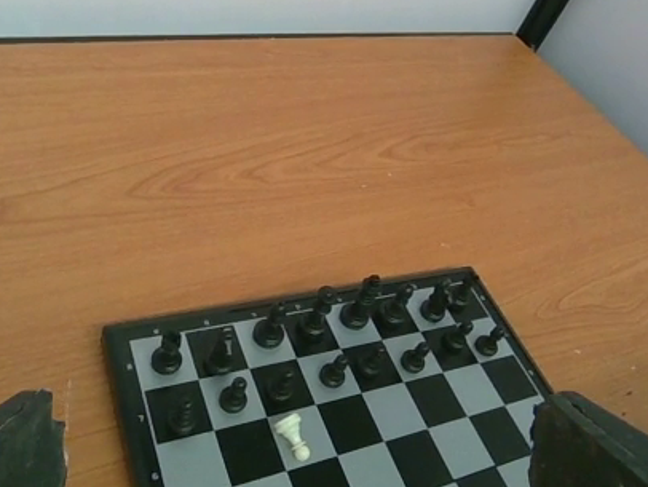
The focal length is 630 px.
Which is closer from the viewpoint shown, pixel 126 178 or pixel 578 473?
pixel 578 473

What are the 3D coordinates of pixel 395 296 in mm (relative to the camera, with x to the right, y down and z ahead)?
(47, 34, 421)

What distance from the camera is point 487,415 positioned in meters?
0.41

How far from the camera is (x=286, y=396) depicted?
0.37 metres

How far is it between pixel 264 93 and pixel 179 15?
0.448ft

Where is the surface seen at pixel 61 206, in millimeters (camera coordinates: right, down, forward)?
(-185, -26, 430)

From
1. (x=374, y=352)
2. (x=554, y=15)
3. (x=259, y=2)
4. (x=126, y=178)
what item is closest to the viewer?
(x=374, y=352)

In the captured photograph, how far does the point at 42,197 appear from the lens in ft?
1.41

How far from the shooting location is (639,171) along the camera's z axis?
710mm

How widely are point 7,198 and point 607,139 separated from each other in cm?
64.1

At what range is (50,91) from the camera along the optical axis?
1.648ft

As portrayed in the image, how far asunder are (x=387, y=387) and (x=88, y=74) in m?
0.37

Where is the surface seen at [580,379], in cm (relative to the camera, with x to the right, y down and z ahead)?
(18.9, 10.0, 47.7)

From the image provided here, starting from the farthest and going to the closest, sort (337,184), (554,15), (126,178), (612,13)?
1. (554,15)
2. (612,13)
3. (337,184)
4. (126,178)

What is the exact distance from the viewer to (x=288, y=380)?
14.18 inches

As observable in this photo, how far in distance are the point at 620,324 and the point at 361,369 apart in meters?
0.26

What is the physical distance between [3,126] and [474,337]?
1.261ft

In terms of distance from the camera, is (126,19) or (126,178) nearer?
(126,178)

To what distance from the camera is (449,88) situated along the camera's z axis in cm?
70.7

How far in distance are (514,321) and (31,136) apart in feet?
1.31

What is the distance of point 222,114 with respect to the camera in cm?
55.3

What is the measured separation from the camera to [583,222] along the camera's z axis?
0.61 meters

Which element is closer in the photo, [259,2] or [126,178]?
[126,178]
